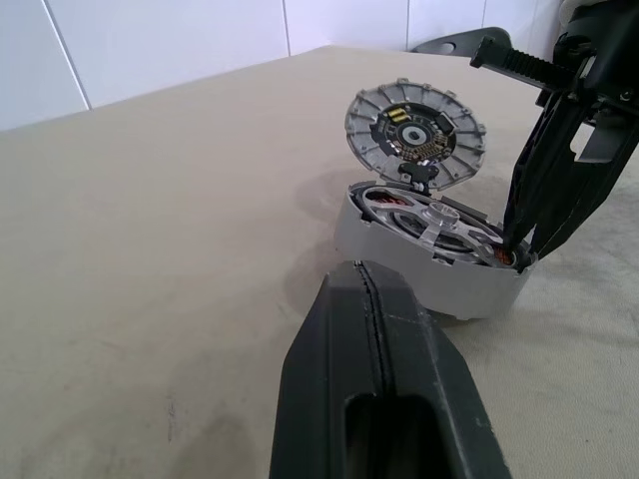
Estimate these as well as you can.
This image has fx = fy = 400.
A string stretched from the surface at (106, 441) to the hinged lid at (414, 135) would measure 20 centimetres.
The hinged lid at (414, 135) and the surface at (106, 441) differ in depth, and the closer of them is the surface at (106, 441).
The surface at (56, 404) has a depth from the camera of 16 centimetres.
Judging by eye, the surface at (561, 110) is 16 centimetres from the camera.
Judging by eye, the surface at (200, 376) is 17 centimetres from the camera.
The photo places the surface at (486, 373) at a depth of 16 centimetres.
